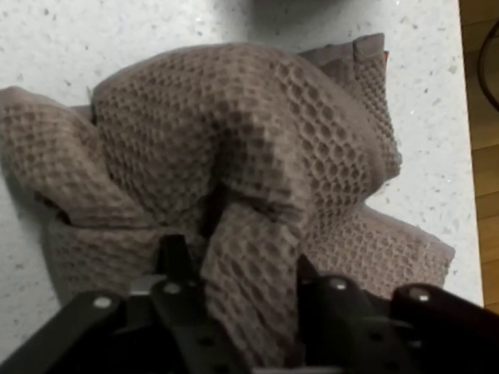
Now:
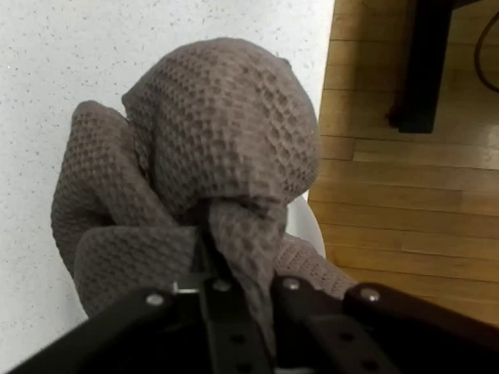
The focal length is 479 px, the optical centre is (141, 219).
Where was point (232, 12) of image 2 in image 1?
hidden
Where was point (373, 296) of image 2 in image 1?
on the gripper
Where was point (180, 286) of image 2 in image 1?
on the gripper
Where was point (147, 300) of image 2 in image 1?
on the gripper
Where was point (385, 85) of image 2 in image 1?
hidden
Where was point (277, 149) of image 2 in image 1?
moved
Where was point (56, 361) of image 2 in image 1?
on the gripper
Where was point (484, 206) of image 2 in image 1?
hidden
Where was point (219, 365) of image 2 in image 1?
on the gripper
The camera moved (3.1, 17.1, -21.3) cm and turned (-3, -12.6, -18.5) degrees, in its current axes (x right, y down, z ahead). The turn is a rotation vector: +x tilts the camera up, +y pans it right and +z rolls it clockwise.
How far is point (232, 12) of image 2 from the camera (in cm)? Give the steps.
In image 1: hidden, so can't triangulate
Estimated depth: about 40.1 cm
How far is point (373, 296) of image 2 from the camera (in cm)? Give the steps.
In image 1: it moves with the camera, so can't triangulate
Estimated depth: about 11.9 cm
